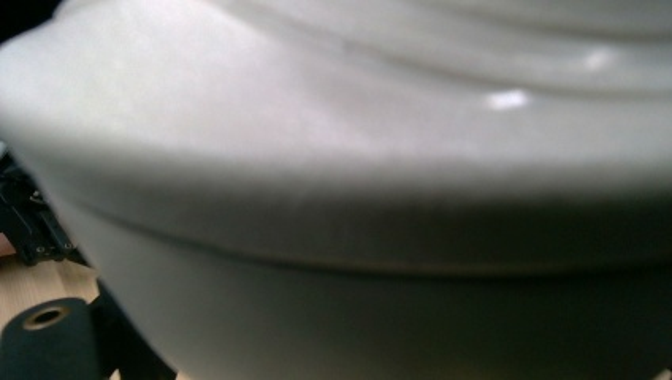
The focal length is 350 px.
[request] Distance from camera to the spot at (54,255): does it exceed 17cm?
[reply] yes
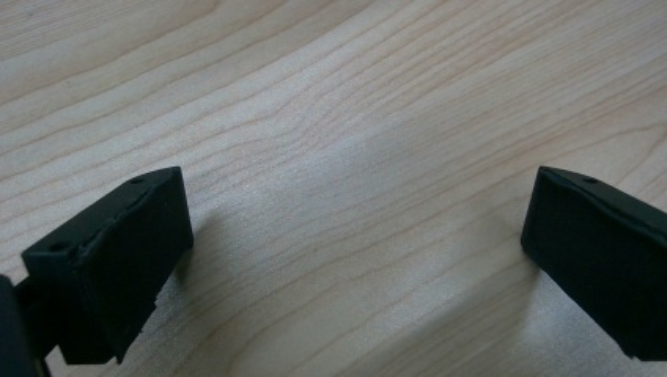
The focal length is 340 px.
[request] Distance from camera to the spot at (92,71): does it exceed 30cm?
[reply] no
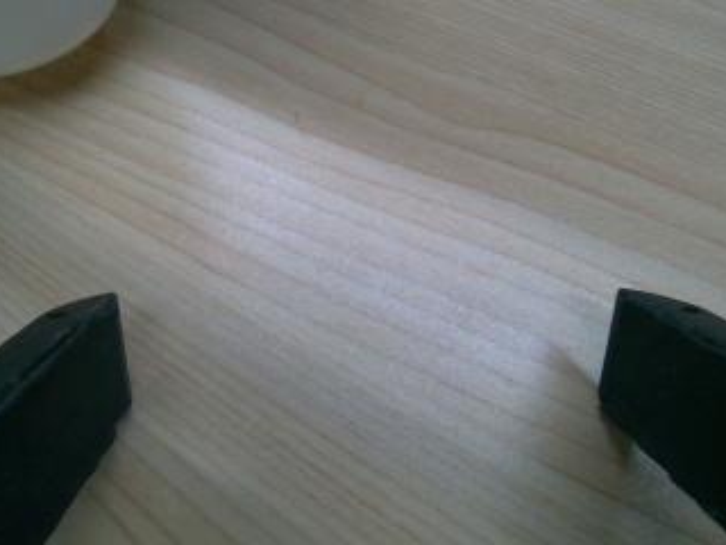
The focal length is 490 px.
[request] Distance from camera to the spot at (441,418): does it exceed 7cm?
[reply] yes
